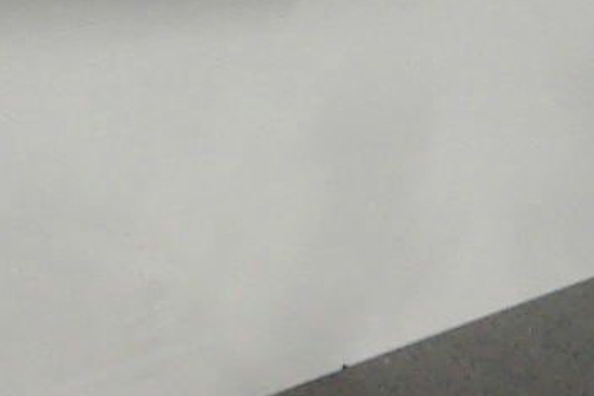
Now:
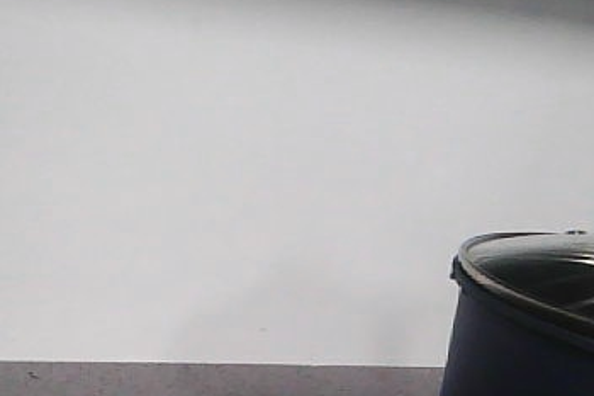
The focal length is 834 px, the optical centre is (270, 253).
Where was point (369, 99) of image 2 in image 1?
out of view
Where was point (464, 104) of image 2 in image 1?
[1, 123]
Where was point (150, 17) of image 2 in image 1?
out of view
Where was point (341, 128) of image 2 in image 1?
out of view
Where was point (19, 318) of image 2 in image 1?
out of view
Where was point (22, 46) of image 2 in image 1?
out of view
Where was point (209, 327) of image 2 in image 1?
out of view
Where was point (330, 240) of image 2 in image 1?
out of view
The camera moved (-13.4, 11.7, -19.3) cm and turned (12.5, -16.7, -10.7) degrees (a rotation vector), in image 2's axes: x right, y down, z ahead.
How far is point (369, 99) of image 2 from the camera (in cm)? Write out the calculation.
Match in image 1: out of view, so can't triangulate
Estimated depth ≈ 55.7 cm
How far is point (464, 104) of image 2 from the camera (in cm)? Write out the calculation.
Match in image 1: (1, 123)
Lens distortion: small
Corrected for the turn = (1, 123) rotated by (-12.5, 16.7, 10.7) degrees = (265, 285)
Shift in x = 265 − 464 = -199 px
Pixels from centre = 265 − 270 = -5 px
Depth = (focal length × move right − pixels from centre × move ahead) / shift = (834 × (-13.4) − (-5) × (-19.3)) / (-199) = (-11175.6 − 96.5) / (-199) = -11272.1 / (-199) = 56.6 cm
